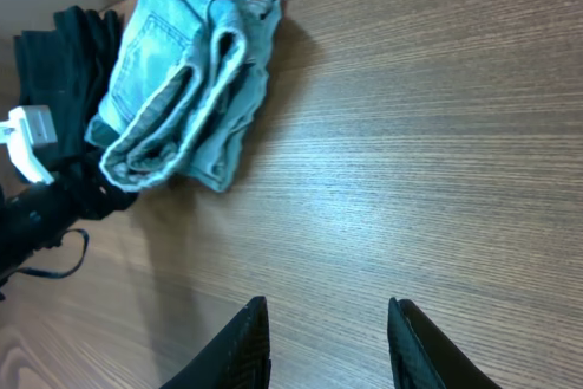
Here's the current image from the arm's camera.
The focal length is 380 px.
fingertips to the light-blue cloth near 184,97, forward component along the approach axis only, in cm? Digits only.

26.5

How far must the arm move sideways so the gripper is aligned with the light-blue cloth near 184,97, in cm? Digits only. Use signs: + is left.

+13.8

